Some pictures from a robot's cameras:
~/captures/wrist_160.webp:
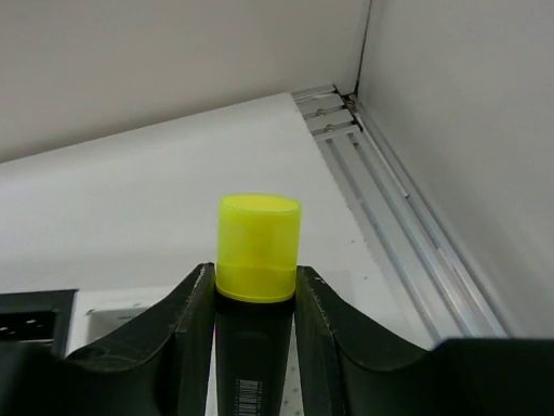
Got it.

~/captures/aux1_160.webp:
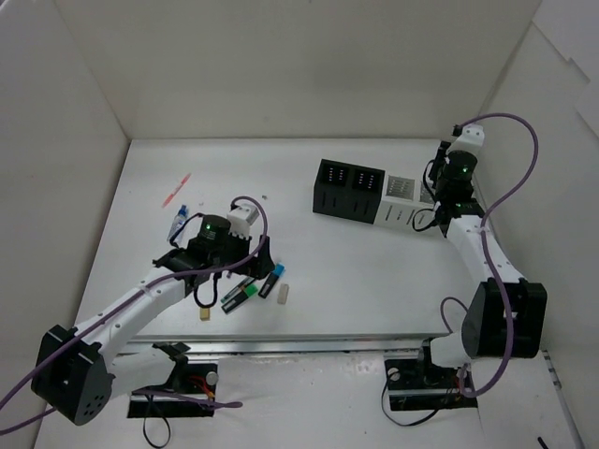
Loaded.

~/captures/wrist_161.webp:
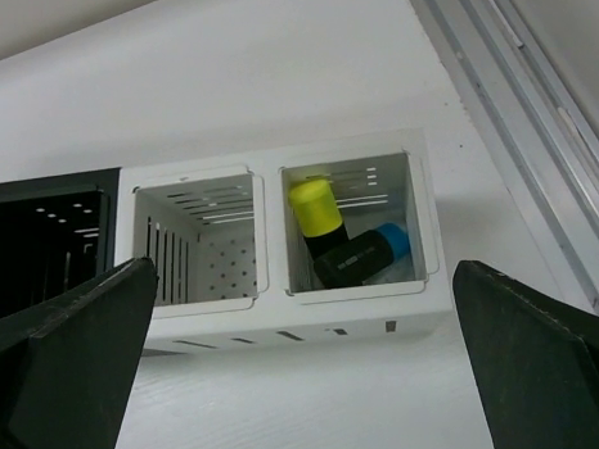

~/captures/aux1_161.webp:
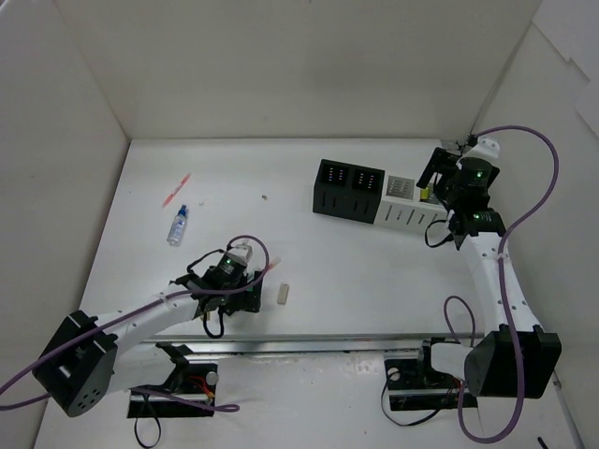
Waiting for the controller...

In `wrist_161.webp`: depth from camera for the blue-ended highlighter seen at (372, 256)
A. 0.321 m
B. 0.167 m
A. 0.321 m

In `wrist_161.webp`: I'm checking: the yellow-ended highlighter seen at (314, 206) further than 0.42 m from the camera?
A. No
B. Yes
A. No

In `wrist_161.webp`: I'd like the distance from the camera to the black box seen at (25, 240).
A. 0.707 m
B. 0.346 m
B. 0.346 m

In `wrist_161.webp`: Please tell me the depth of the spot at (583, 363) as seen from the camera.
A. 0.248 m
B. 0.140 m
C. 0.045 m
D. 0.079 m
D. 0.079 m

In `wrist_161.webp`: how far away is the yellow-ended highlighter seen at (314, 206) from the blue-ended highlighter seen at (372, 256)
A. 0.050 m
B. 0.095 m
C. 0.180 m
A. 0.050 m

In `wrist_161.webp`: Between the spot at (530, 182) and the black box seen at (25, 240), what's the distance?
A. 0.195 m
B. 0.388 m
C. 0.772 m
B. 0.388 m

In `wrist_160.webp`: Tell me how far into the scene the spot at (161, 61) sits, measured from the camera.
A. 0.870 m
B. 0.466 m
B. 0.466 m

